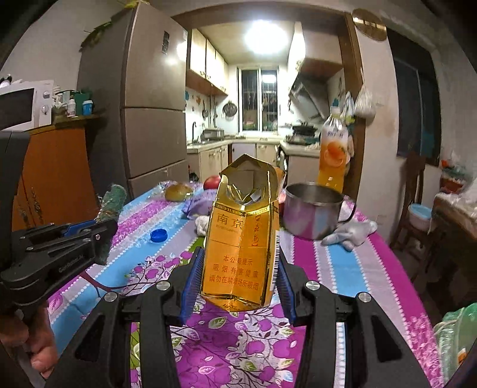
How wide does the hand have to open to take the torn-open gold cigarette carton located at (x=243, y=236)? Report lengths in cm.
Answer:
4.4 centimetres
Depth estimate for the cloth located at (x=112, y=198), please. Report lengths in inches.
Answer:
6.8 inches
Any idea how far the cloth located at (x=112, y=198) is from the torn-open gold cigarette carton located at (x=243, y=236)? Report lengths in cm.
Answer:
15.7 centimetres
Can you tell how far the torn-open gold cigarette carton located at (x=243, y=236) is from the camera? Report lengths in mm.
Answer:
118 millimetres
